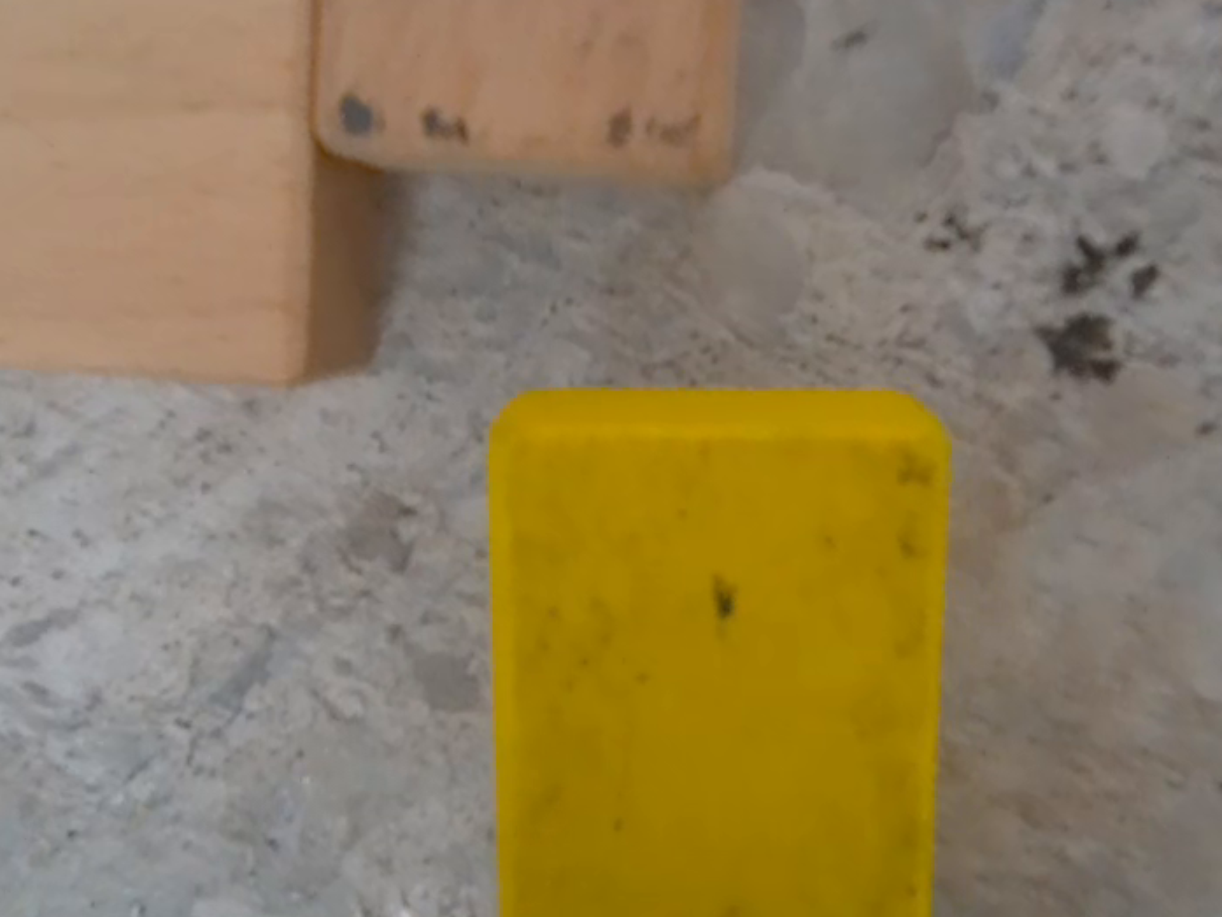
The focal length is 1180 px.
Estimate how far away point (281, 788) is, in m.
0.106
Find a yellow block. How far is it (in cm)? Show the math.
Position in the image: (795, 696)
Edge pixels: (502, 886), (928, 886)
Apparent size = 928 - 502 = 426 px
Actual size ≈ 2.8 cm
Distance from the camera = focal length · actual size / apparent size = 1180 · 2.8 / 426 = 7.8 cm
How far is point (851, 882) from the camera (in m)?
0.076
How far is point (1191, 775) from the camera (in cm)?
9.7
